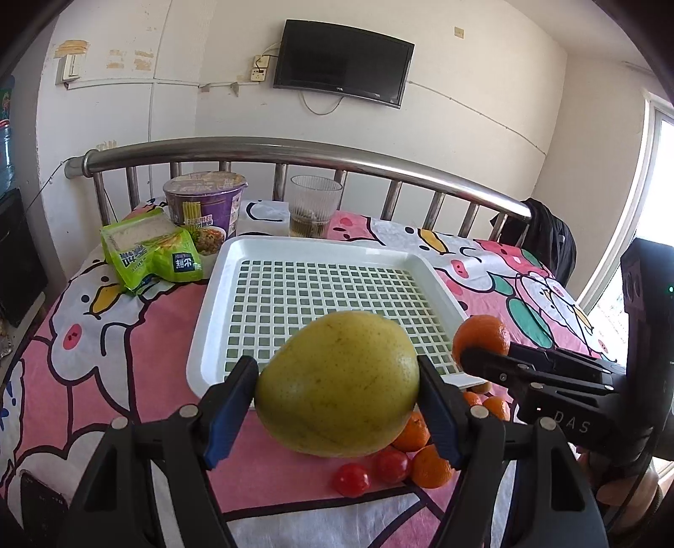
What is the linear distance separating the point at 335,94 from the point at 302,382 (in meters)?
1.638

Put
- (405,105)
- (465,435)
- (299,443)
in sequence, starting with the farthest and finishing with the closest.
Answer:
(405,105)
(299,443)
(465,435)

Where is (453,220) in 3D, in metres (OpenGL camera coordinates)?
(0.931, 0.546, -1.797)

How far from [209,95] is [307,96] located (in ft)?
1.999

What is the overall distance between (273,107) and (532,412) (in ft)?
5.534

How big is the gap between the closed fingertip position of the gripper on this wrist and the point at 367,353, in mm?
46

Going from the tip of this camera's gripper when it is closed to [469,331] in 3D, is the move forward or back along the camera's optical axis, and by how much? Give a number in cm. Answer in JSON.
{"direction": "forward", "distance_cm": 2.8}

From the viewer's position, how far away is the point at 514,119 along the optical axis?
4.144 feet

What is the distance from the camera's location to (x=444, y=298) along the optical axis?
1.128 feet

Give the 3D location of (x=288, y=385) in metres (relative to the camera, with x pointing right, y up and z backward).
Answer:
(-0.016, -0.034, -0.087)

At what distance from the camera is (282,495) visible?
0.149 m

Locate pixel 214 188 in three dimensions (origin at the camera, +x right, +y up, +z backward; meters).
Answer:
(-0.167, 0.144, -0.317)

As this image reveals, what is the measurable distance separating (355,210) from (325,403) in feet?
5.693

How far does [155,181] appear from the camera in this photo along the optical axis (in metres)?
0.966

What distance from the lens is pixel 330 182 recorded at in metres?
0.424

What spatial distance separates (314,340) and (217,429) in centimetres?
4.6

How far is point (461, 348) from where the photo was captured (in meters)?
0.160

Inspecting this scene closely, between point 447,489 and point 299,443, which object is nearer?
point 299,443

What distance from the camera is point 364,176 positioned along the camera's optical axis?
1.559m

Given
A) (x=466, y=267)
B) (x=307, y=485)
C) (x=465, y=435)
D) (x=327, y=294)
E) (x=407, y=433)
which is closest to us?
(x=465, y=435)

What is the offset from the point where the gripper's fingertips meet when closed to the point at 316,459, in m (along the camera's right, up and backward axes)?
(-0.013, -0.103, -0.049)

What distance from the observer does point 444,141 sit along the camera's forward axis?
141.6 centimetres

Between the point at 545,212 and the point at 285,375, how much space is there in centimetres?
98.7

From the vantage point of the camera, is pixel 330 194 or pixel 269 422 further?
pixel 330 194

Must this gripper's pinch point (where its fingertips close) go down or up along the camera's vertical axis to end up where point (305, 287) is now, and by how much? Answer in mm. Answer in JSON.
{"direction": "up", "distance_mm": 39}

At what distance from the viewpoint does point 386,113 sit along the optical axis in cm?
130.0

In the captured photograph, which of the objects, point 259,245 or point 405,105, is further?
point 405,105
